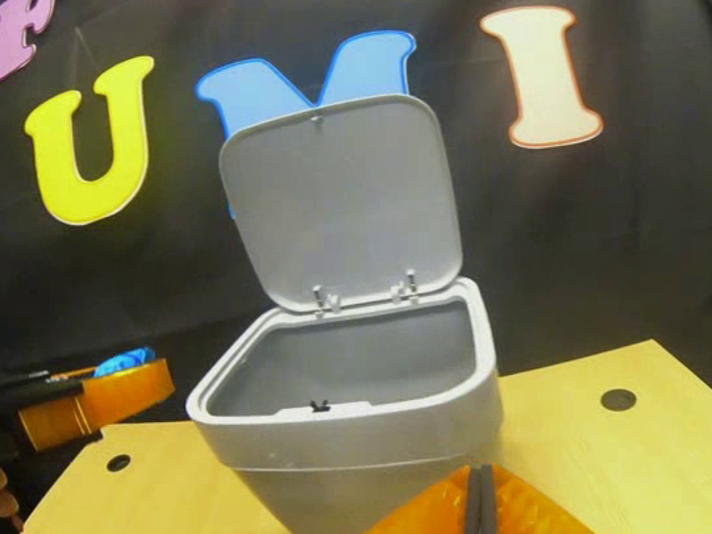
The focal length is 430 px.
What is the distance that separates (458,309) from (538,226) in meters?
0.368

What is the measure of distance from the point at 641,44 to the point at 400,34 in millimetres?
436

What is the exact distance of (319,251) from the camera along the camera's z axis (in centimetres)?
40.3

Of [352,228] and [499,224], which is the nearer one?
[352,228]

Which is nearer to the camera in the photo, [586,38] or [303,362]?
[303,362]

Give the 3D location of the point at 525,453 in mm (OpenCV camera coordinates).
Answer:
(212, 285, 475)

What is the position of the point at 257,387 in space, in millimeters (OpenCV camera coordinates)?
(-94, 117, 356)

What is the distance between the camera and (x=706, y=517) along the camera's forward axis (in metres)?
0.249

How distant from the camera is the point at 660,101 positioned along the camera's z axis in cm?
55.6

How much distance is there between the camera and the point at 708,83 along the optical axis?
509 mm

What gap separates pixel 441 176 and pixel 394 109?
0.266ft

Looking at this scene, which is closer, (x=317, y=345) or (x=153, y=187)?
(x=317, y=345)

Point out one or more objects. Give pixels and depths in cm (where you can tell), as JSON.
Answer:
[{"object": "bin", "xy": [361, 462], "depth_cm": 22.8}, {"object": "blue paper", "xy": [123, 359]}]

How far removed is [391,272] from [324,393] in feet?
0.564

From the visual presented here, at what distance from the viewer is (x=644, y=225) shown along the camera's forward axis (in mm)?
628

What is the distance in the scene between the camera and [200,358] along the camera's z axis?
0.759m

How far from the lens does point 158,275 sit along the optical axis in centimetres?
71.1

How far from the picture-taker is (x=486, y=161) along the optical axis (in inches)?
24.90
